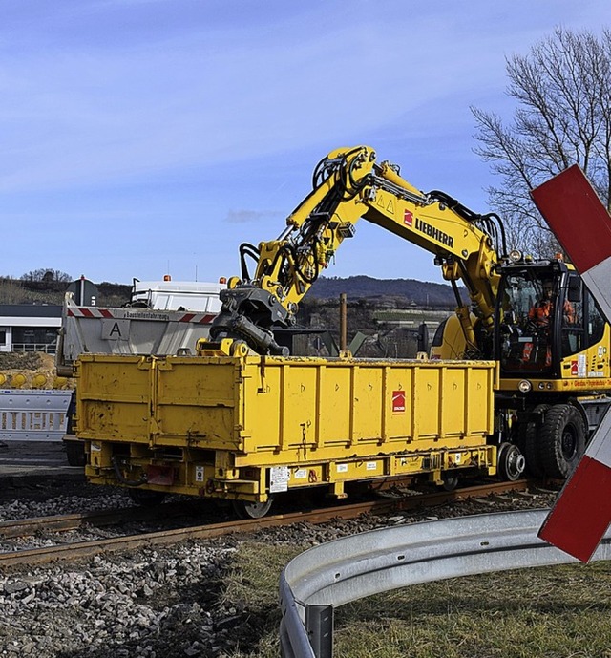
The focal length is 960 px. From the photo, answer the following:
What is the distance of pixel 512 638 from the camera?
18.6 feet

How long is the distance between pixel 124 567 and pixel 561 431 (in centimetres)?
825

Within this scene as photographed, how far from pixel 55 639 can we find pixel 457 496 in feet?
25.2

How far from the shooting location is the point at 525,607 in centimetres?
639

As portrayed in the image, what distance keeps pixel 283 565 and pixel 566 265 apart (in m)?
8.55

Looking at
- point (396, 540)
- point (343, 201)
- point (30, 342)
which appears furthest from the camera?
point (30, 342)

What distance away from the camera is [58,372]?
53.4 feet

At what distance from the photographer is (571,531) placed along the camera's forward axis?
3.87 meters

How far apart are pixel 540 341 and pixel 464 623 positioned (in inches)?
373

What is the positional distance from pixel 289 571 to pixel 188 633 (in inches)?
56.4

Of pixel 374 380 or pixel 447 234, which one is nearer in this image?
pixel 374 380

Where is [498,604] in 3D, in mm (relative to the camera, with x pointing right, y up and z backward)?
(1308, -1860, -6508)

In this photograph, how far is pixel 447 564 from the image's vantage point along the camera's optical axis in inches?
245

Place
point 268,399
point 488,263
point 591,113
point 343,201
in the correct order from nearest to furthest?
point 268,399, point 343,201, point 488,263, point 591,113

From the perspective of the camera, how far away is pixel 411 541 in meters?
6.18

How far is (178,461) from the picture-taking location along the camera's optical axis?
34.4 ft

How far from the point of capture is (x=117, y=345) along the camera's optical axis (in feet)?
53.4

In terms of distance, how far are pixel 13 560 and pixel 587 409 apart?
1010cm

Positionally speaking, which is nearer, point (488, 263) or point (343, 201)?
point (343, 201)

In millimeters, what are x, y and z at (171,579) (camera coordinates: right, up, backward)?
(-1119, -2086, -8023)

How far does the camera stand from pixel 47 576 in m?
8.07

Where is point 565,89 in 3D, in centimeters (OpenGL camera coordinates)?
(902, 831, -3334)
